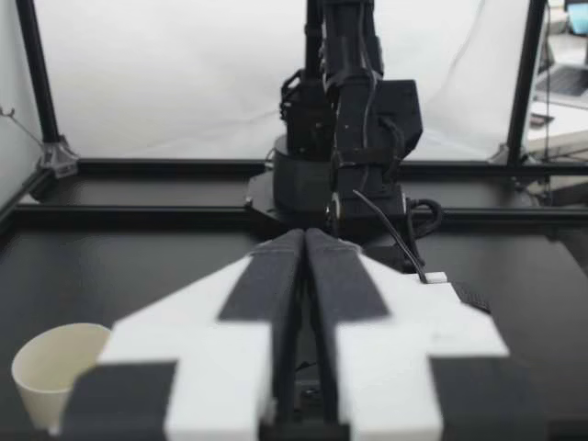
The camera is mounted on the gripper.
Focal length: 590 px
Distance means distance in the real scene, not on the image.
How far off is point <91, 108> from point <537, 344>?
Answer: ~0.633m
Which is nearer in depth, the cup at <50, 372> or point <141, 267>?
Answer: the cup at <50, 372>
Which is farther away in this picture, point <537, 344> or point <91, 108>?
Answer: point <91, 108>
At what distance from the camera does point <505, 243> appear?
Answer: ~0.645m
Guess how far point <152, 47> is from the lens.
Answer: ~0.788m
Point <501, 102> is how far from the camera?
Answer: ~0.815m
